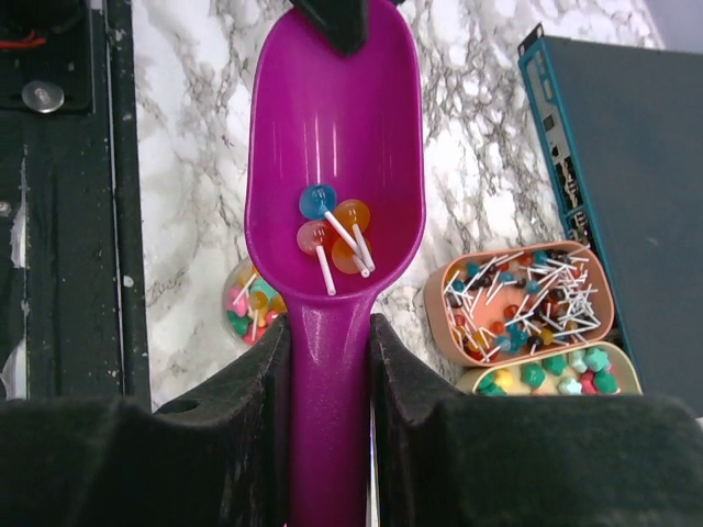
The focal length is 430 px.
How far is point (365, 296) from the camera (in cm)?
12.3
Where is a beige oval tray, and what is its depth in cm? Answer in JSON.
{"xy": [623, 372], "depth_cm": 41.9}
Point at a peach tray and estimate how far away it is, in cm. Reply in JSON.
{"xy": [450, 339], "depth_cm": 37.2}
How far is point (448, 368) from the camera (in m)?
0.407
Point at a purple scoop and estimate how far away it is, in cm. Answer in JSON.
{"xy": [337, 121], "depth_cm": 16.6}
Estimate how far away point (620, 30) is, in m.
0.615
